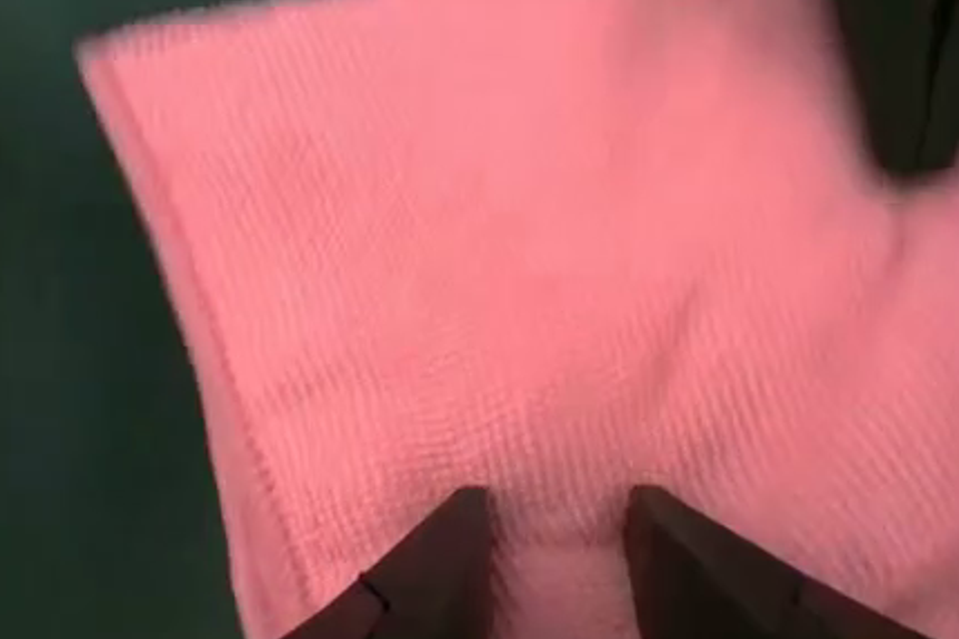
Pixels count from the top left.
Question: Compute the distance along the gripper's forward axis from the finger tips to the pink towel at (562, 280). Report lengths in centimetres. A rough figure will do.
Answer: 2

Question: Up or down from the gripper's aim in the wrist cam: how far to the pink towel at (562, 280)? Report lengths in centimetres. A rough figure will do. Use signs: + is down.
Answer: -3

